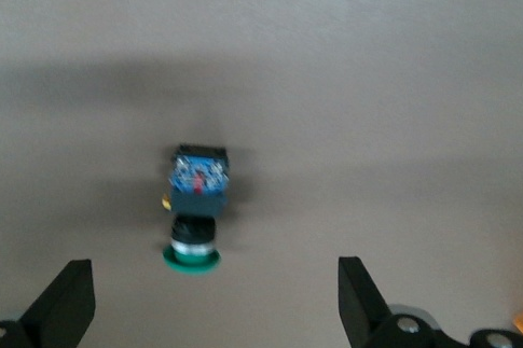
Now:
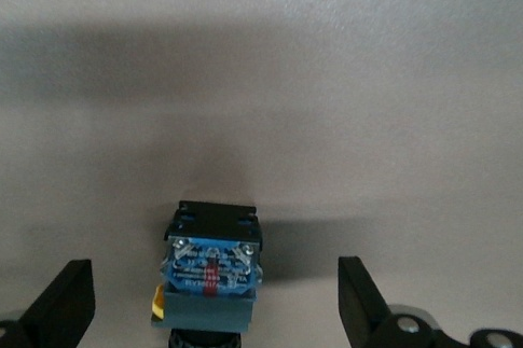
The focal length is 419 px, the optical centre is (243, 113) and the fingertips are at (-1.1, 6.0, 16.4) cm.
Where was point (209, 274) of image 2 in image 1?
[198, 181]
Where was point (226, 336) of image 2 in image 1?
[207, 220]
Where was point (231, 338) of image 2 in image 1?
[209, 223]
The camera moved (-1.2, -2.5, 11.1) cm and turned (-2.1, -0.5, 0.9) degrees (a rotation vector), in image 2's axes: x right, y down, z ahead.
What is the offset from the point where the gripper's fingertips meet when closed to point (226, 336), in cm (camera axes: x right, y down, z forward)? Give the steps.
Same point in image 1: (207, 220)
Lens distortion: small
With the camera's turn undone = (207, 220) rotated by (2.1, 0.5, -0.9) degrees = (213, 204)
Parallax in y = 204 − 336 = -132 px
Pixels from centre = 204 − 113 = 91 px
Depth = (focal length × move down − pixels from centre × move ahead) / parallax = (419 × (-2.5) − 91 × 11.1) / (-132) = (-1047.5 − 1010.1) / (-132) = -2057.6 / (-132) = 15.6 cm
Right of the camera = (x − centre x) × depth / focal length = (226 − 243) × 15.6 / 419 = -0.6 cm
Down from the camera = (y − centre y) × depth / focal length = (336 − 113) × 15.6 / 419 = 8.3 cm
Offset = (right, down, depth) − fingertips = (-0.6, 8.3, 15.6) − (-1.1, 6.0, 16.4) = (0.5, 2.3, -0.8) cm
Between the fingers? no
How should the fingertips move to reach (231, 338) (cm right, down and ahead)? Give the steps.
Same point in image 1: (209, 223)
Lens distortion: small
With the camera's turn undone = (209, 223) rotated by (2.1, 0.5, -0.9) degrees = (215, 207)
Parallax in y = 207 − 338 = -131 px
Pixels from centre = 207 − 113 = 94 px
Depth = (focal length × move down − pixels from centre × move ahead) / parallax = (419 × (-2.5) − 94 × 11.1) / (-131) = (-1047.5 − 1043.4) / (-131) = -2090.9 / (-131) = 16.0 cm
Right of the camera = (x − centre x) × depth / focal length = (231 − 243) × 16.0 / 419 = -0.5 cm
Down from the camera = (y − centre y) × depth / focal length = (338 − 113) × 16.0 / 419 = 8.6 cm
Offset = (right, down, depth) − fingertips = (-0.5, 8.6, 16.0) − (-1.1, 6.0, 16.4) = (0.6, 2.6, -0.4) cm
Between the fingers? no
